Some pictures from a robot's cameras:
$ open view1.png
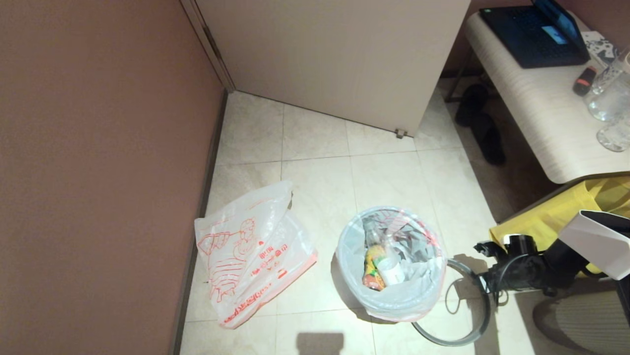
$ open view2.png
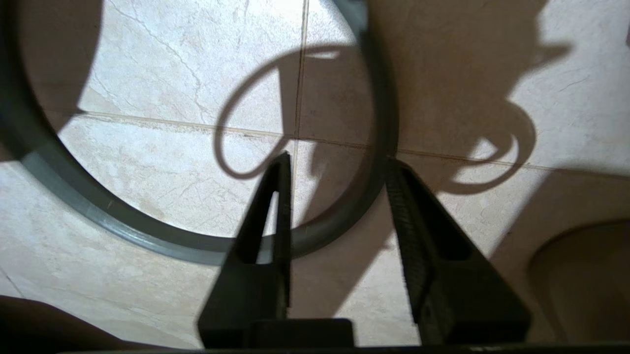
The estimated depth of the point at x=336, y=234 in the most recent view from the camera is twenty-six centimetres.
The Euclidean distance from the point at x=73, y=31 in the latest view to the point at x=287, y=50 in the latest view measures thirteen centimetres.
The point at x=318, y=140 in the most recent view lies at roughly twenty-two centimetres from the camera.
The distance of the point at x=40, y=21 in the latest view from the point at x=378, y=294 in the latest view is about thirty-four centimetres.
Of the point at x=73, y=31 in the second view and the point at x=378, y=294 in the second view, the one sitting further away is the point at x=378, y=294 in the second view.
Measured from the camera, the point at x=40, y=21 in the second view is nineteen centimetres away.
